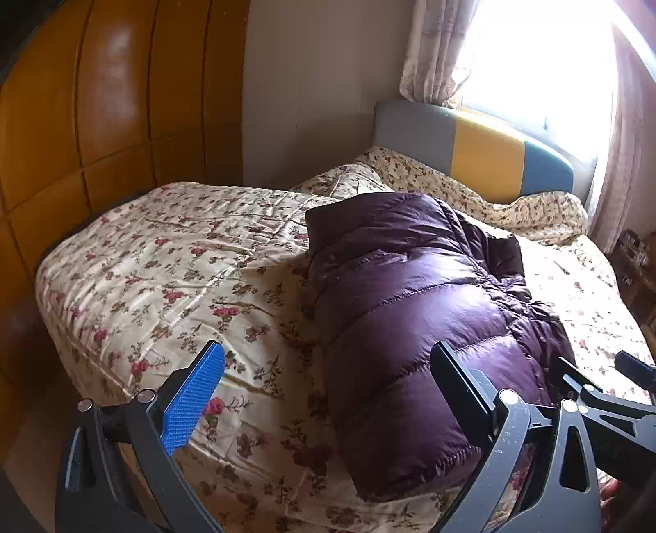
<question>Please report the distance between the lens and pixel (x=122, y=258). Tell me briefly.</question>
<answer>Its depth is about 36.1 centimetres.</answer>
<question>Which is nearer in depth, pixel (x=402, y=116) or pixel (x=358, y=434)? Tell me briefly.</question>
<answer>Pretty sure it's pixel (x=358, y=434).</answer>
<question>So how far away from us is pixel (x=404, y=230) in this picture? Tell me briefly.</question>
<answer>I'd say 25.7 centimetres.</answer>
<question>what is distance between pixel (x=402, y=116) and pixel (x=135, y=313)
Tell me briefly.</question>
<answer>~121.3 centimetres</answer>
